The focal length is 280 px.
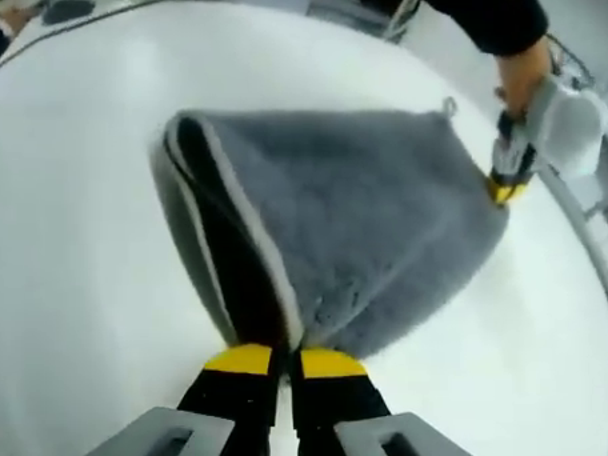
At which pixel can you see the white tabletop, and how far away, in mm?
[59,322], 89 mm

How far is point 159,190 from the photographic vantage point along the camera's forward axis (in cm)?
15.2

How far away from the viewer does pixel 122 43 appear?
0.771 ft

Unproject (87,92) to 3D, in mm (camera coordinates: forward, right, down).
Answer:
(172, -188, -119)

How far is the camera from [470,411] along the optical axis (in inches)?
5.63

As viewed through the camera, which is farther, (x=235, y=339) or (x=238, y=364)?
(x=235, y=339)

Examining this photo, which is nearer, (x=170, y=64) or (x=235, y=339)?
(x=235, y=339)

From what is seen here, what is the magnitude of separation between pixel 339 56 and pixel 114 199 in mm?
458

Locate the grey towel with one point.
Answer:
(344,235)

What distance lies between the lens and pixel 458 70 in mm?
2125

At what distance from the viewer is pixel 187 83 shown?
0.22m

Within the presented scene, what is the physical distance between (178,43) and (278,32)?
0.712 feet

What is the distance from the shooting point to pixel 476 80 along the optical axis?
204.3 centimetres

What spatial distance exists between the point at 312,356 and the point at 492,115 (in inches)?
113.58

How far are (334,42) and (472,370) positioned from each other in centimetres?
60.9

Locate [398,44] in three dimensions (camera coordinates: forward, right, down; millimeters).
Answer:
(2410, 1049, -1907)

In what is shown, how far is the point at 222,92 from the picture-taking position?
0.765 ft

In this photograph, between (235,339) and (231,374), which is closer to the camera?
(231,374)

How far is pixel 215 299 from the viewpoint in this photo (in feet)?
0.43
